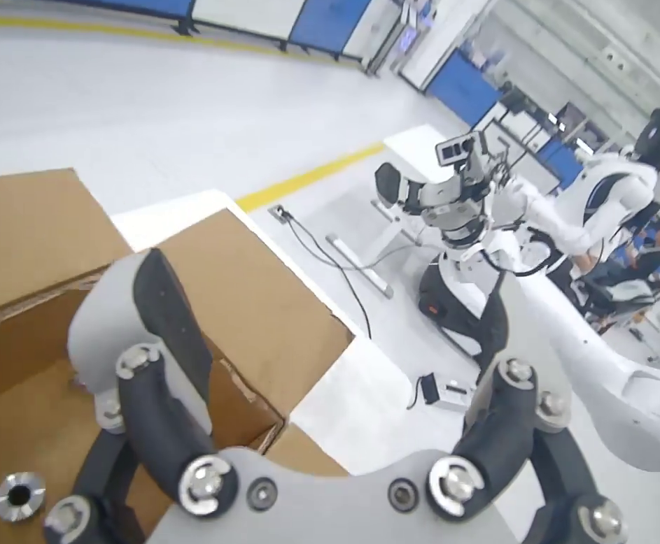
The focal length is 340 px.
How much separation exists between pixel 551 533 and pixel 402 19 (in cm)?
561.4

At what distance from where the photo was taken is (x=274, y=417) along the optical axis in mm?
322

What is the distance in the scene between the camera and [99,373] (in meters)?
0.079

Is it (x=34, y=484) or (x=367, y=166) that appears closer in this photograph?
(x=34, y=484)

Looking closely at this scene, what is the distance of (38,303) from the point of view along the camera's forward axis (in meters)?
0.277

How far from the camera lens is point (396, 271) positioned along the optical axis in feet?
6.623

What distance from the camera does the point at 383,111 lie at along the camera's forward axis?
13.052ft

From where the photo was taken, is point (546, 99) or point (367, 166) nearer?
point (367, 166)

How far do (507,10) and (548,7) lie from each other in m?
0.606

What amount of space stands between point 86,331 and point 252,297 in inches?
10.96

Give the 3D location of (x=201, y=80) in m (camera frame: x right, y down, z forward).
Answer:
(-0.874, -1.304, 2.188)

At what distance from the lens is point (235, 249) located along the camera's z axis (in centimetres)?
37.0

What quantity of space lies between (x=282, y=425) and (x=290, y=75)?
346.8 centimetres

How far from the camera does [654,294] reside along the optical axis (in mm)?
2188

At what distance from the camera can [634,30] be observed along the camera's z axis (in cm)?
440.8

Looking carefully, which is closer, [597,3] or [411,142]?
[411,142]

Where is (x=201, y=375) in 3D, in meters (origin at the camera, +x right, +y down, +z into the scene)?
(-0.039, 0.031, 0.100)

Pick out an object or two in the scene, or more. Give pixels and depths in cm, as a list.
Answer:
- metal fitting (19, 496): 28.2 cm
